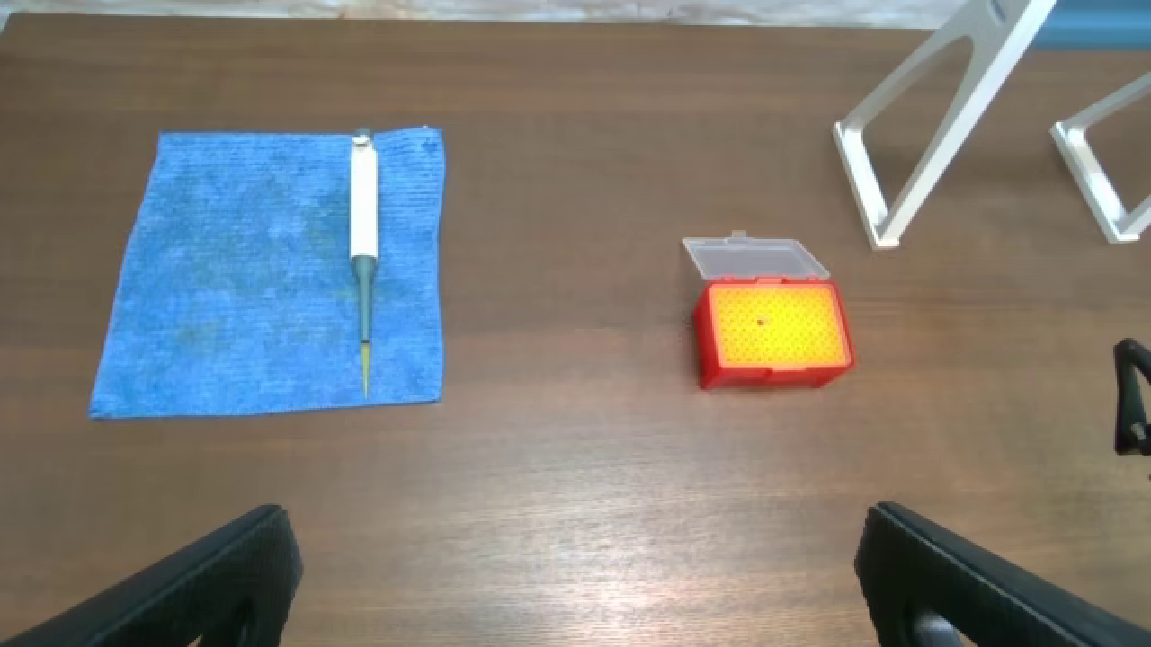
Estimate the cloth near (234, 270)'s real width, not how big it looks in the image. No need to be exact. Spell it out. thirty centimetres
Distance between the cloth near (234, 270) and the pipette near (365, 202) please
No need to be exact. Spell it out. fourteen centimetres
